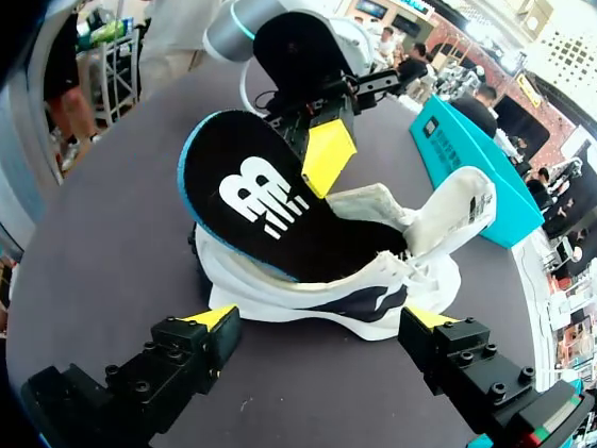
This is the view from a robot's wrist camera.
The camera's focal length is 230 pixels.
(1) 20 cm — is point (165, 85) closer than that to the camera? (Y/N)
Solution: N
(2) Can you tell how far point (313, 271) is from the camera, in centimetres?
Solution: 13.0 cm
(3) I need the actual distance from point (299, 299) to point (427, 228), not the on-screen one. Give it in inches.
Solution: 4.5 in
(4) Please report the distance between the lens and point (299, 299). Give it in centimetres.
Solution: 13.8 cm
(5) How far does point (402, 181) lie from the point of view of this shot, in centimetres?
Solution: 38.8 cm
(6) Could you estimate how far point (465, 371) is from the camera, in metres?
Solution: 0.041 m
